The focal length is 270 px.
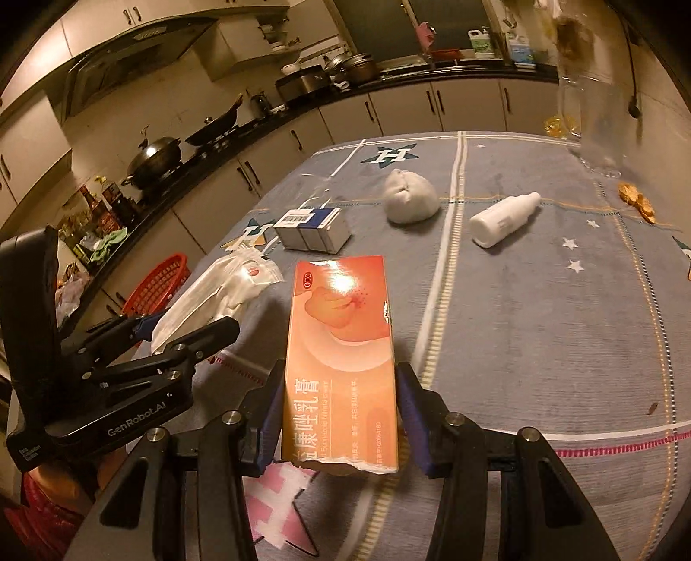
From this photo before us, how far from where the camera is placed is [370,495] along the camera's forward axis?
11.7 cm

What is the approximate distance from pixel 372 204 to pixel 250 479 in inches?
12.23

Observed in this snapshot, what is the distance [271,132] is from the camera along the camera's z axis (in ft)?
3.703

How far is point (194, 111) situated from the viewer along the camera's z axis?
1.165m

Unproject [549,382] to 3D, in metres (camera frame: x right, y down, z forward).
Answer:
(0.128, 0.052, 0.119)

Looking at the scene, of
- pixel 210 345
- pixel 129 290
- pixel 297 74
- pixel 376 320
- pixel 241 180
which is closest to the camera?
pixel 376 320

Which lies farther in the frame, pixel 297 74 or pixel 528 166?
pixel 297 74

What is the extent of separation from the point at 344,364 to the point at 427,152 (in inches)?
16.07

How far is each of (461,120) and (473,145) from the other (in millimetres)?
1100

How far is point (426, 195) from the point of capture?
0.231m

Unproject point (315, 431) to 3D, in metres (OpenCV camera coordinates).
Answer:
(-0.010, 0.053, 0.095)

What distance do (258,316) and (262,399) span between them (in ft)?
0.554

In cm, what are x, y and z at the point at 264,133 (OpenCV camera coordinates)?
(-38.2, -82.1, 109.3)

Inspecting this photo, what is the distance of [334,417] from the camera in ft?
0.320

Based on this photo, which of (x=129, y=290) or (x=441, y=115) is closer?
(x=129, y=290)

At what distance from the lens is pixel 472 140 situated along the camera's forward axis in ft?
1.203

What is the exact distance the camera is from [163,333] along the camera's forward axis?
0.517ft

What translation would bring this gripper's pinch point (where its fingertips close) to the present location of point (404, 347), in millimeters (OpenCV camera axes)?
(42, -2, 47)

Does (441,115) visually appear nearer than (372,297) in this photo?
No

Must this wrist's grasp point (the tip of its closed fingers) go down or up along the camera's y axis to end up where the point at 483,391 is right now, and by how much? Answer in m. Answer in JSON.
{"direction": "down", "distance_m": 0.019}

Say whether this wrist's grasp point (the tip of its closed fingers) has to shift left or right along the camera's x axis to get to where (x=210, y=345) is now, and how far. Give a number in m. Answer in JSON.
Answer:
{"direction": "left", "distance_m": 0.081}

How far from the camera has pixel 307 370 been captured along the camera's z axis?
0.357ft

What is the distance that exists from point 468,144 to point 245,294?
0.426 m

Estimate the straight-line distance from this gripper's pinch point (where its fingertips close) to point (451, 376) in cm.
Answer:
7.2

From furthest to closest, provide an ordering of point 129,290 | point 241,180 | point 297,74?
point 297,74 > point 241,180 > point 129,290

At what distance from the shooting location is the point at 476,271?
194 millimetres

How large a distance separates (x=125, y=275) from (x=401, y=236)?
2.997ft
